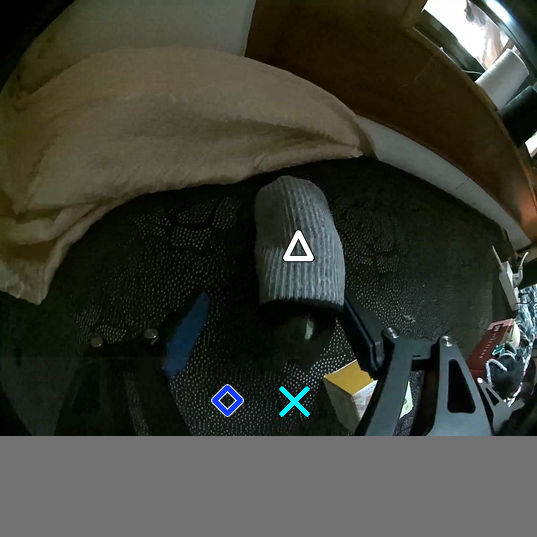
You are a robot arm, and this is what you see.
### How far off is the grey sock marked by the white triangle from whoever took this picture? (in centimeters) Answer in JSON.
{"result_cm": 10}

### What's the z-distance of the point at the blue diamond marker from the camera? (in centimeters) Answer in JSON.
{"result_cm": 11}

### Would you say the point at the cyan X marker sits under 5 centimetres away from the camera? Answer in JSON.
{"result": false}

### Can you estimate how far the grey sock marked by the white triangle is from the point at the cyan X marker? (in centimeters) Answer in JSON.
{"result_cm": 11}

